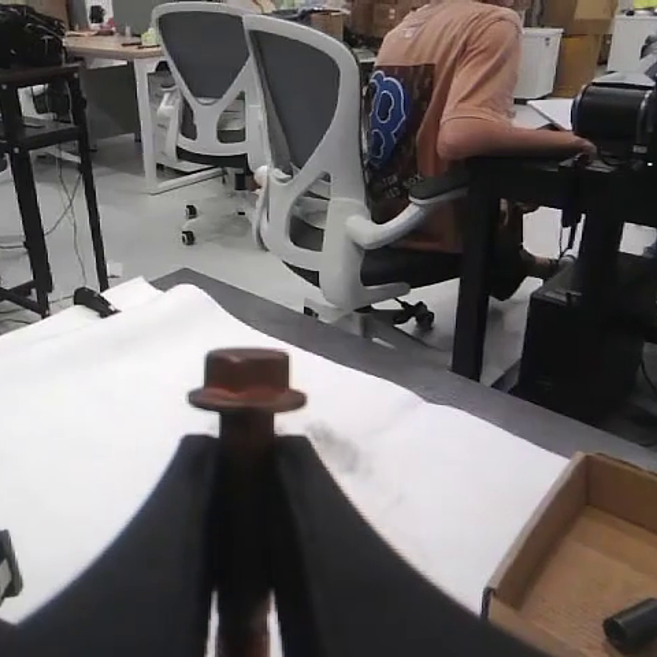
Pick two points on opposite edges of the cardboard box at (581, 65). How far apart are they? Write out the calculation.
Real span ≈ 30.3 cm
Endpoints: (559, 62), (595, 68)
Apparent span = √((595 − 559)² + (68 − 62)²) = 36 px
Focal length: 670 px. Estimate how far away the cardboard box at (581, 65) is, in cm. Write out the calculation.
Distance = focal length × real span / apparent span = 670 × 30.3 / 36 = 563.9 cm
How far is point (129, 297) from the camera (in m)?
0.799
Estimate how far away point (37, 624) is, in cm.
6.4
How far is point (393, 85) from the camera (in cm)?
153.8
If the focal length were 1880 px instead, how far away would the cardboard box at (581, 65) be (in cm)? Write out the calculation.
Distance = focal length × real span / apparent span = 1880 × 30.3 / 36 = 1582.3 cm
